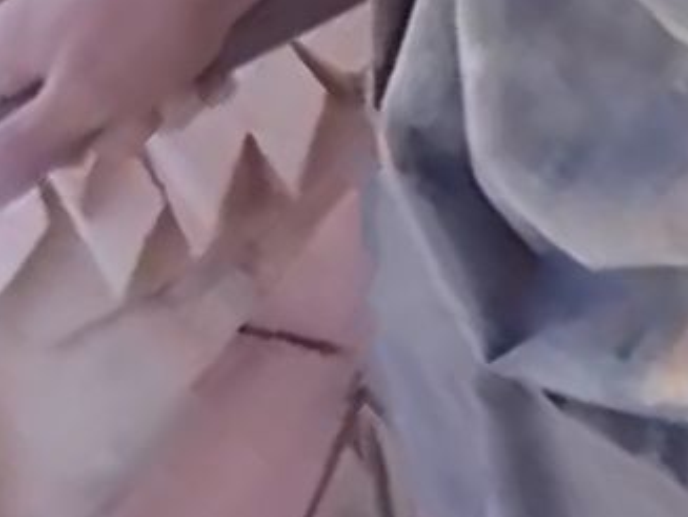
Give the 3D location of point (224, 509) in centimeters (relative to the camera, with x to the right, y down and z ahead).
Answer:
(-5.1, 10.6, 60.5)

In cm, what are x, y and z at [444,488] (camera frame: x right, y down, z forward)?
(3.7, 8.5, 53.6)

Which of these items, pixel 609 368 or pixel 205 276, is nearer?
pixel 609 368

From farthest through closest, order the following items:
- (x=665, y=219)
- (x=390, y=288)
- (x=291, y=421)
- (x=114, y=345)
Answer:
1. (x=114, y=345)
2. (x=291, y=421)
3. (x=390, y=288)
4. (x=665, y=219)

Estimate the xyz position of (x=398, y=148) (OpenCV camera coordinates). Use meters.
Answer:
(0.011, -0.023, 0.300)

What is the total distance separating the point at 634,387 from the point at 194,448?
0.374 meters

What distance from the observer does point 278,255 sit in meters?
1.517

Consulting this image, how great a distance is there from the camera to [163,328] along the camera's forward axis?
1449 millimetres

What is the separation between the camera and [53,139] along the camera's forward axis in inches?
20.38

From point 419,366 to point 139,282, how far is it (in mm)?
994

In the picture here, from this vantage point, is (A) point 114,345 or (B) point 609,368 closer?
(B) point 609,368

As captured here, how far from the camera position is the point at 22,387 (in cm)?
141.9

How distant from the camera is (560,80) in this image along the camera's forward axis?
0.819 feet

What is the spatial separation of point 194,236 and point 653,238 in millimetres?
1265

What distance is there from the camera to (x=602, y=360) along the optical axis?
27.6cm

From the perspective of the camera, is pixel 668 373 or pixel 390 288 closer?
pixel 668 373

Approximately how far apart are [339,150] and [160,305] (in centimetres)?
26.3

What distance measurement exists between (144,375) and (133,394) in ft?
0.073

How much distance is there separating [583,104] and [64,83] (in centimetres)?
29.0

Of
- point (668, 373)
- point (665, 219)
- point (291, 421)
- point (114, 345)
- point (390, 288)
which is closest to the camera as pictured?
point (665, 219)

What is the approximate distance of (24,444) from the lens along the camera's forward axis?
1374mm

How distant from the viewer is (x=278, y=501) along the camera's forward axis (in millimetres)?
607

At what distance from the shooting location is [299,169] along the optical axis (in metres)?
1.527
